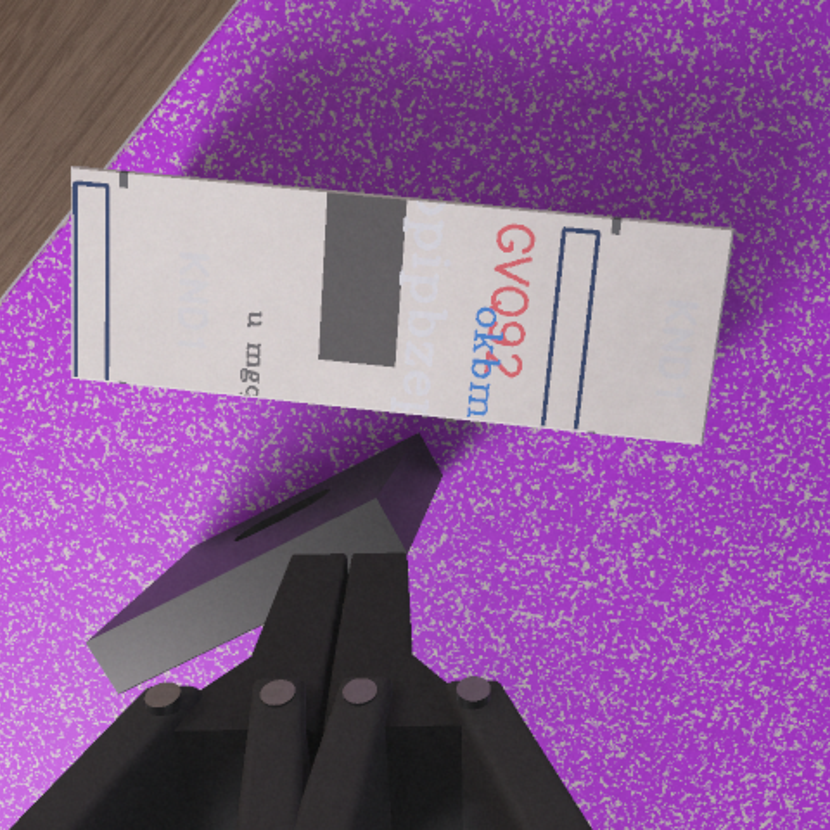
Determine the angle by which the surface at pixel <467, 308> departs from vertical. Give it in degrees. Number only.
90
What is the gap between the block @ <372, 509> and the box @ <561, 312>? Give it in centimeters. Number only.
2.5
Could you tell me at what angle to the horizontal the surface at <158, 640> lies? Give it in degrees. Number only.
0
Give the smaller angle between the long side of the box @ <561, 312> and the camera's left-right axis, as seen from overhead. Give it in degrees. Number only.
4
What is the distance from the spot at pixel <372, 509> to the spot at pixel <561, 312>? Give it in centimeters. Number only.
8.4
